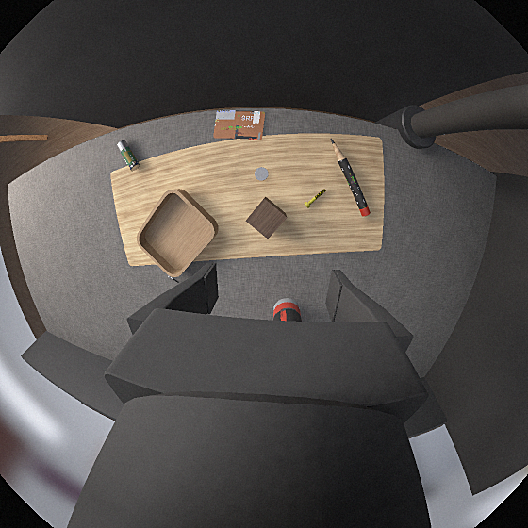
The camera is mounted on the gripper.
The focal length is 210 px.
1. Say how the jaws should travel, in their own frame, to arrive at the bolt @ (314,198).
6 centimeters right, 3 centimeters up, 25 centimeters forward
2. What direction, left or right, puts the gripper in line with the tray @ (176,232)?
left
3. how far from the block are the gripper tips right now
22 centimeters
